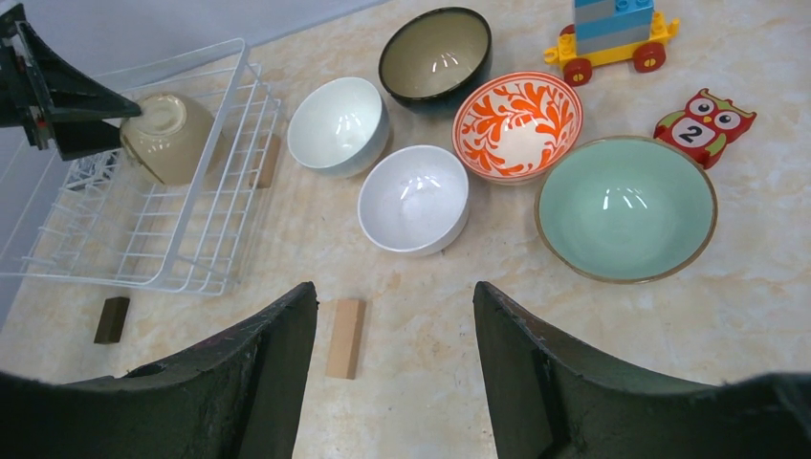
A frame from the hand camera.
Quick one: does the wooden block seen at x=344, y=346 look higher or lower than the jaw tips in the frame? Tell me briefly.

In the frame, the wooden block seen at x=344, y=346 appears lower than the jaw tips.

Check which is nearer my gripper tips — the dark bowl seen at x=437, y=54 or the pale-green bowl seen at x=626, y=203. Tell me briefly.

It's the pale-green bowl that's closer.

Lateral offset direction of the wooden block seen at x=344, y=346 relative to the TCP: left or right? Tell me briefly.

Hmm, left.

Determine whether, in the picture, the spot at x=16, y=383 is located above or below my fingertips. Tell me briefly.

The spot at x=16, y=383 appears below the fingertips in the picture.

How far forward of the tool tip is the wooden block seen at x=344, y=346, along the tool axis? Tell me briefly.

About 9.1 centimeters.

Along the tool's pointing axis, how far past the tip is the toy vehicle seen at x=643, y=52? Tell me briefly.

30.0 centimeters from the fingertips.

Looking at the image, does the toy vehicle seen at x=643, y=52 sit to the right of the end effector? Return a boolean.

True

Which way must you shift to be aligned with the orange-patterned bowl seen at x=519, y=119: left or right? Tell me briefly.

Easy: right.

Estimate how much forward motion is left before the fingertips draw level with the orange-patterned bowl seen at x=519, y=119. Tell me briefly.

Approx. 27.1 centimeters.

